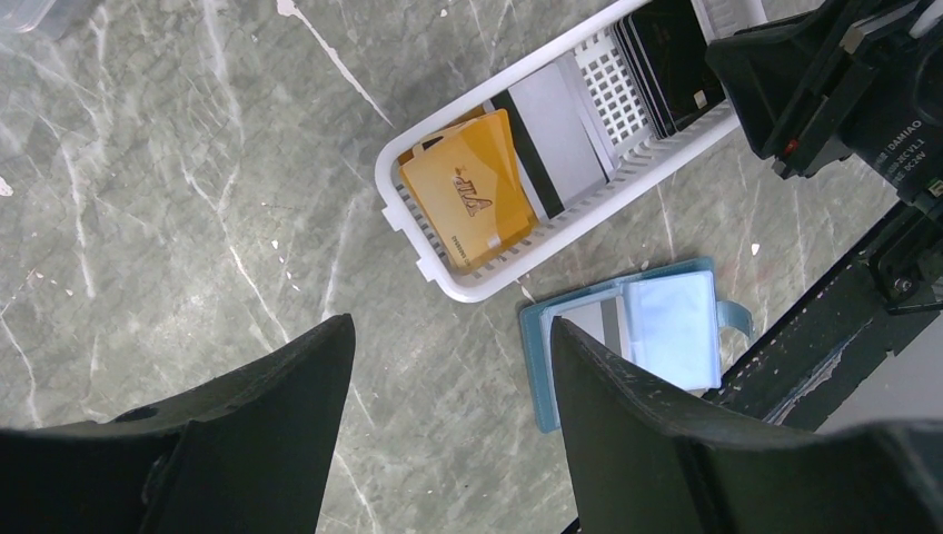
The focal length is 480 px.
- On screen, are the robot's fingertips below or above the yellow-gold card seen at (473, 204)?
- Below.
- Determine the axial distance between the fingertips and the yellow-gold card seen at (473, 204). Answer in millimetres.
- Approx. 134 millimetres.
